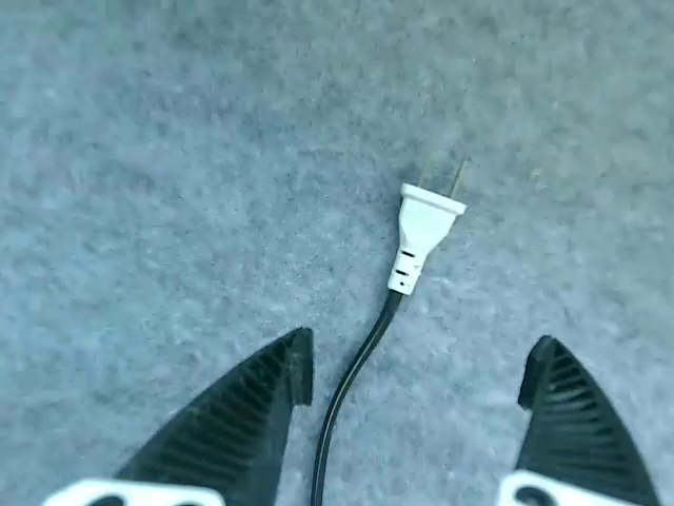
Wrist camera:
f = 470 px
| depth at the spot at pixel (17, 463) | 0.18 meters |
| the spot at pixel (94, 459) depth (from camera) | 0.18 meters |
| the spot at pixel (295, 163) camera depth | 0.18 meters |
| the spot at pixel (254, 268) camera range | 0.18 meters |
| camera depth of the spot at pixel (169, 325) | 0.18 meters |
| the spot at pixel (504, 101) camera depth | 0.18 meters |
